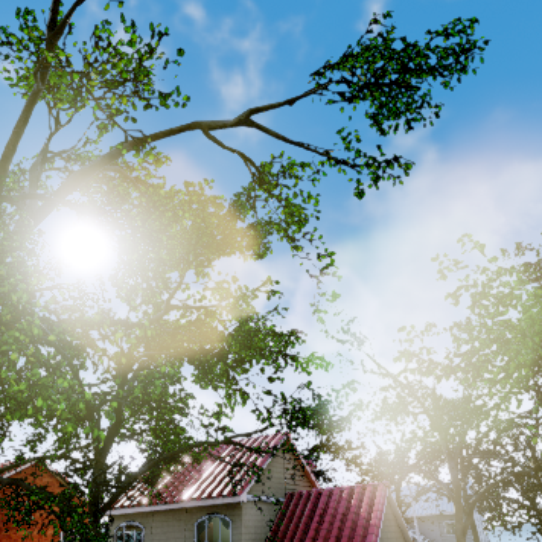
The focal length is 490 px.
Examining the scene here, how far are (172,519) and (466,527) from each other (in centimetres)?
1329

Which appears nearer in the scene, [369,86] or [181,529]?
[369,86]

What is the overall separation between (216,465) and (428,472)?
10.6 meters

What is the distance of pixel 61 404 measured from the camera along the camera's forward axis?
1110 cm

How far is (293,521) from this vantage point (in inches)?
849

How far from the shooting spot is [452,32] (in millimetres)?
15513

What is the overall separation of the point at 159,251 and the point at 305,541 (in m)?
13.7

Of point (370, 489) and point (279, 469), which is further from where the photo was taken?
point (279, 469)

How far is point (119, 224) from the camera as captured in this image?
1752cm

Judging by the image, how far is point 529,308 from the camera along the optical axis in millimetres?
7450

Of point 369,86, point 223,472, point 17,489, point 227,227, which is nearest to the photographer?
point 227,227

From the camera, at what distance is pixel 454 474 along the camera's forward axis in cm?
2214

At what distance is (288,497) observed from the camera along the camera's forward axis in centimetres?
2344

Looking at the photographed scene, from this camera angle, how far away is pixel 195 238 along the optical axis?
11700 mm

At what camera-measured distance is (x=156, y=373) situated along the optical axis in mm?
10812

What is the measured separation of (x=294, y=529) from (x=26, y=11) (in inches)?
966

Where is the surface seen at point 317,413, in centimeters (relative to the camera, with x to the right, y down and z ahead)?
(153, 471, 1571)

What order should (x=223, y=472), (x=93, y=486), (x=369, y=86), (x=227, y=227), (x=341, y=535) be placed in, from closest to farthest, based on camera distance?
(x=227, y=227)
(x=93, y=486)
(x=369, y=86)
(x=341, y=535)
(x=223, y=472)

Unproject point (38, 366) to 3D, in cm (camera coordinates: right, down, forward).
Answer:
(-521, 217, 1093)

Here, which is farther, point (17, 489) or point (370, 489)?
point (17, 489)

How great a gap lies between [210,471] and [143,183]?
14.1m

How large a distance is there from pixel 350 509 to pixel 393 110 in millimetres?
16808

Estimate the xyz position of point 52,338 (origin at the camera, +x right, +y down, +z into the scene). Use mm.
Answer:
(-4934, 1567, 11026)
